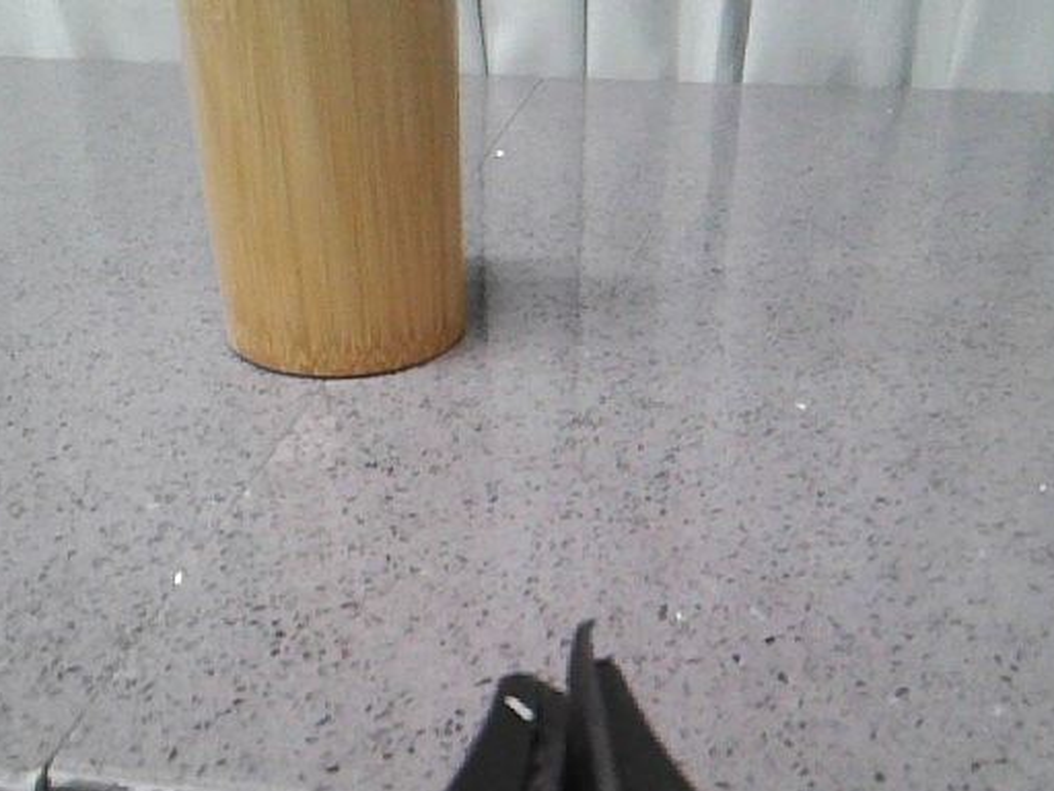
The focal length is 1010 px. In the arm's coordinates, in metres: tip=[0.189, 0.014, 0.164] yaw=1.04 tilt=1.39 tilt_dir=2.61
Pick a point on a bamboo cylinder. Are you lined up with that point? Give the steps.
Bamboo cylinder: at (324, 97)
Where the gripper would land if it went straight down: below the picture
Error right in the picture ≈ -0.062 m
Error up in the picture ≈ 0.207 m
Picture right, in the arm's axes = (cos(yaw), sin(yaw)) = (cos(1.04), sin(1.04)) = (0.506, 0.862)
Picture up, in the arm's axes = (-sin(yaw), cos(yaw)) = (-0.862, 0.506)
Move = error right · picture right + error up · picture up = -0.062 · (0.506, 0.862) + 0.207 · (-0.862, 0.506) = (-0.210, 0.051) m
Target = tip + move = (0.189, 0.014) + (-0.210, 0.051) = (-0.021, 0.065) m
Distance to move = √((-0.210)² + 0.051²) = 0.216 m
Lined up (within 0.02 m)? 0.216 ≥ 0.02, so no
